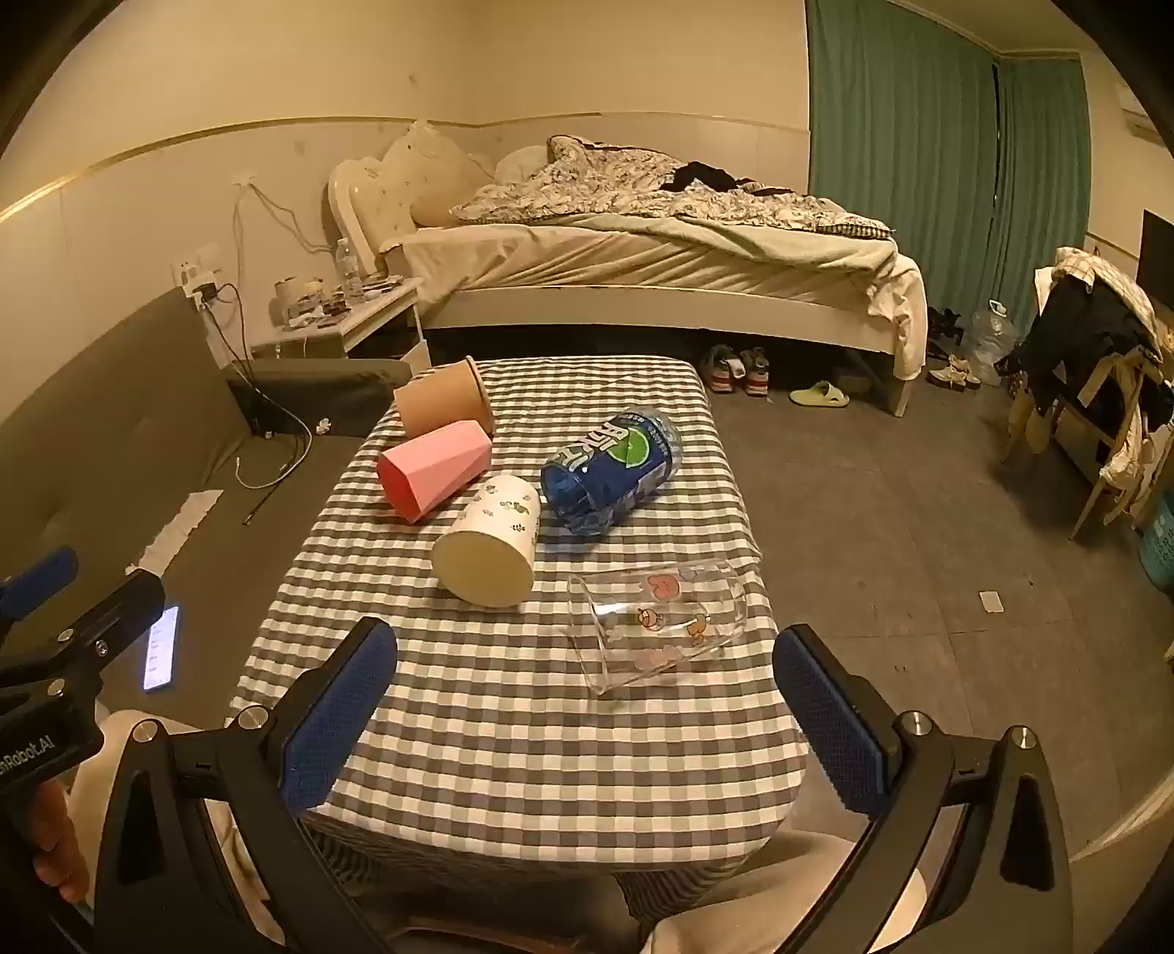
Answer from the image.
**Please tell me the depth of the pink faceted cup near x=434, y=470 as seen from the camera. A rough figure will do. Tell me briefly.**
Approximately 14 inches.

**Which object has the greater depth, the white printed cup near x=489, y=539 or the blue printed cup near x=613, y=470? Answer in a sentence.**
The blue printed cup is more distant.

**Which one is more distant from the lens: the brown paper cup near x=441, y=400 or the checkered table near x=514, y=749? Answer in a sentence.**
The farther one is the brown paper cup.

**How long is the white printed cup near x=489, y=539 please? A rough figure will do. Tell me briefly.**
around 4 inches

**Estimate the true distance between the checkered table near x=514, y=749 and the brown paper cup near x=441, y=400. A rough figure will do. Tell me briefly.**
Looks like 12 inches.

**Is the breadth of the white printed cup near x=489, y=539 smaller than 6 inches?**
Yes.

